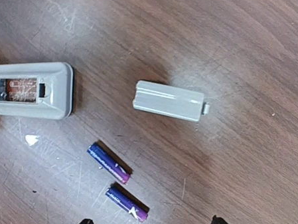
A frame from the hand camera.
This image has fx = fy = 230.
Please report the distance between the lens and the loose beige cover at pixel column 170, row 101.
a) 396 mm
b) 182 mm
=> b
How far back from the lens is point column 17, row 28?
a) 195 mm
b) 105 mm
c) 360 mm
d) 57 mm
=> a
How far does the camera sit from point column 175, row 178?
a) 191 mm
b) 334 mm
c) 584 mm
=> a
